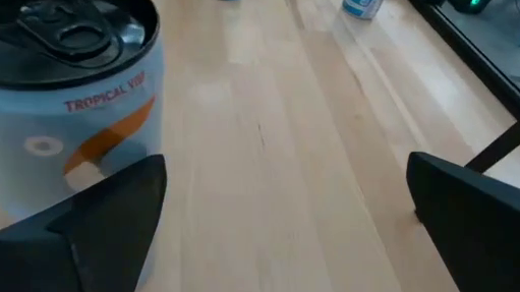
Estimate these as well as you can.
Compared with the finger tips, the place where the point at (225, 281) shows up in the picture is lower.
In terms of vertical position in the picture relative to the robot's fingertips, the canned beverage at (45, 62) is further up.
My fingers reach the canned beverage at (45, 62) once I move 6.0 cm left, 4.0 cm up and 1.7 cm back.
